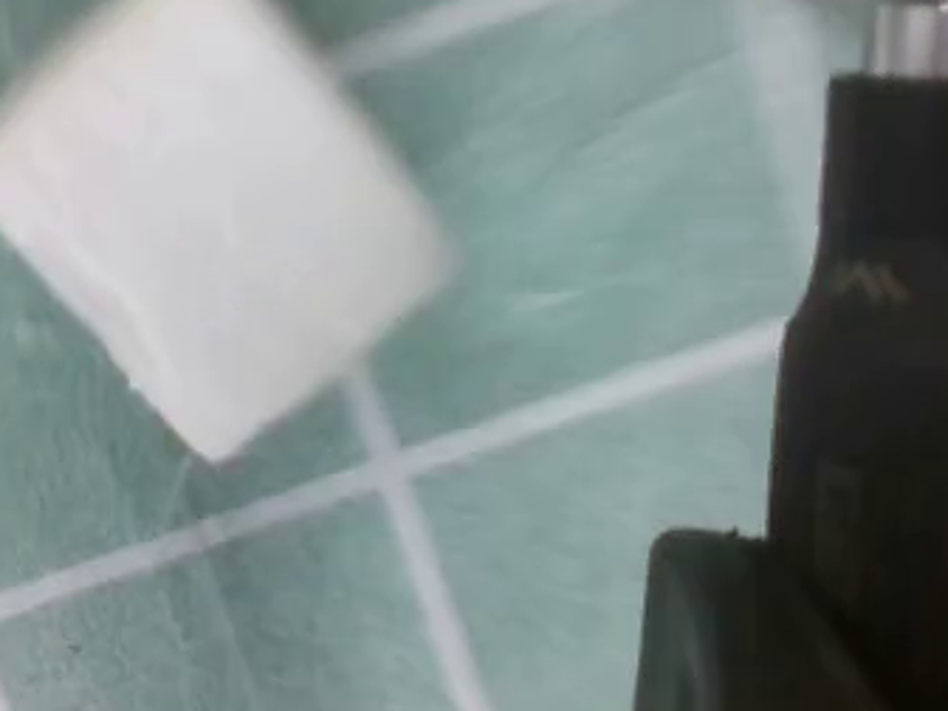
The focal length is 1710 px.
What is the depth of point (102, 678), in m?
0.183
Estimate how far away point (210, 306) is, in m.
0.138
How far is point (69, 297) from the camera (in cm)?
13.9
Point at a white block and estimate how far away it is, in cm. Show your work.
Pixel: (204, 224)
Endpoints: (71, 30), (355, 362)
Apparent size = √((355 - 71)² + (362 - 30)²) = 437 px
Actual size ≈ 3.5 cm
Distance = focal length × actual size / apparent size = 1710 × 3.5 / 437 = 13.7 cm
